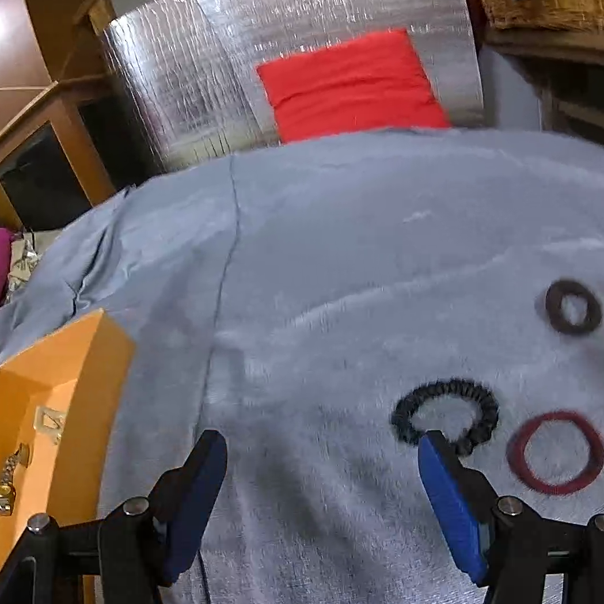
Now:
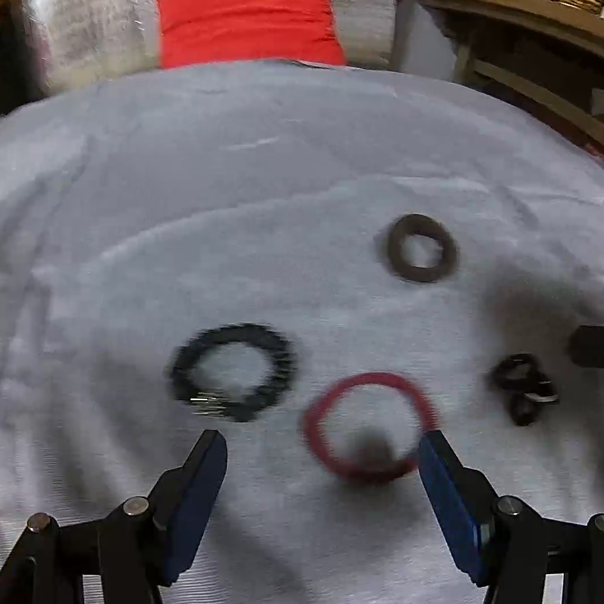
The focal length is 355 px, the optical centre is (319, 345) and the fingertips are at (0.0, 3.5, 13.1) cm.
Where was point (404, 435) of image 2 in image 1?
[583, 460]
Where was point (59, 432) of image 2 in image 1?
[279, 474]
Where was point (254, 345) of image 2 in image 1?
[461, 395]
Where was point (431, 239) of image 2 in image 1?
[579, 299]
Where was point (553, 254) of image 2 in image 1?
out of view
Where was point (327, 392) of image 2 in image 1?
[523, 430]
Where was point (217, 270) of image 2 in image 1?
[413, 335]
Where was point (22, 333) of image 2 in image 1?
[216, 389]
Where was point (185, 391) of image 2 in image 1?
[411, 435]
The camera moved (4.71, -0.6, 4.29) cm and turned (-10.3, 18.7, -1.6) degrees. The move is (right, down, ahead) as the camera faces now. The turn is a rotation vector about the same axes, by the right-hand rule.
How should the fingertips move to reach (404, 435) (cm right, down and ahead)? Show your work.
In image 1: (583, 460)
Lens distortion: too large to triangulate
Estimated depth ≈ 14.6 cm
Right of the camera ≈ 3.7 cm
Down from the camera ≈ 3.9 cm
Offset = (right, down, depth) - fingertips = (3.7, 3.9, 14.6) - (0.0, 3.5, 13.1) = (3.7, 0.4, 1.5) cm
If I closed now, would that point be between the fingertips? maybe
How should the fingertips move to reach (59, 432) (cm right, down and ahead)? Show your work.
In image 1: (279, 474)
Lens distortion: too large to triangulate
Estimated depth ≈ 14.2 cm
Right of the camera ≈ -13.4 cm
Down from the camera ≈ 4.5 cm
Offset = (right, down, depth) - fingertips = (-13.4, 4.5, 14.2) - (0.0, 3.5, 13.1) = (-13.4, 1.0, 1.1) cm
If I closed now, would that point be between the fingertips? no
